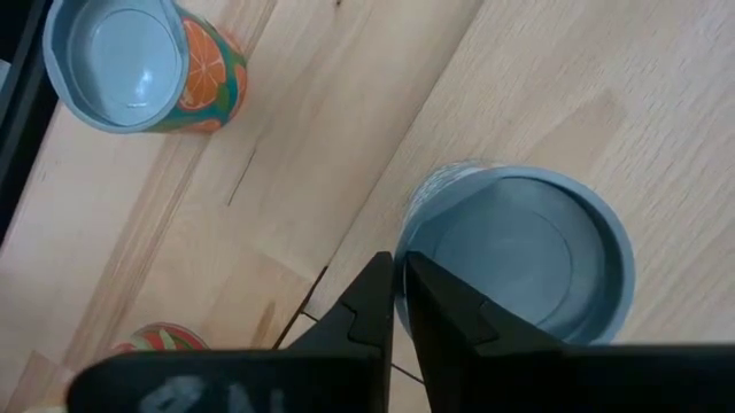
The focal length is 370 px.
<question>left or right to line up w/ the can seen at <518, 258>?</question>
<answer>For the can seen at <518, 258>, it's right.</answer>
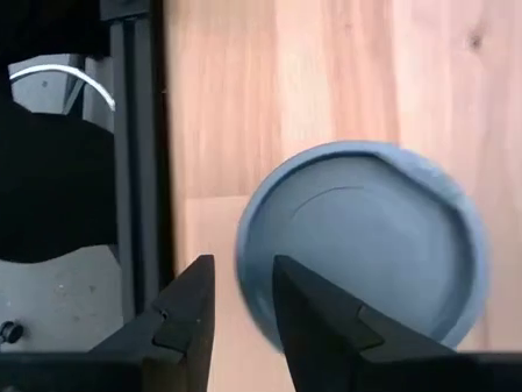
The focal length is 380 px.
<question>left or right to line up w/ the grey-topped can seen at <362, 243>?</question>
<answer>For the grey-topped can seen at <362, 243>, it's right.</answer>
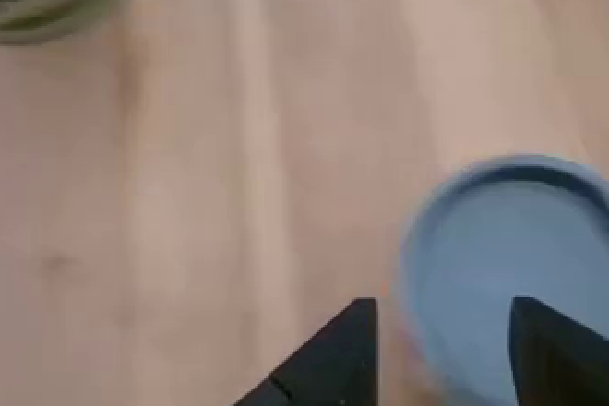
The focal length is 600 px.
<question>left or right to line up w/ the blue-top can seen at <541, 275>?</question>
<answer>For the blue-top can seen at <541, 275>, it's right.</answer>
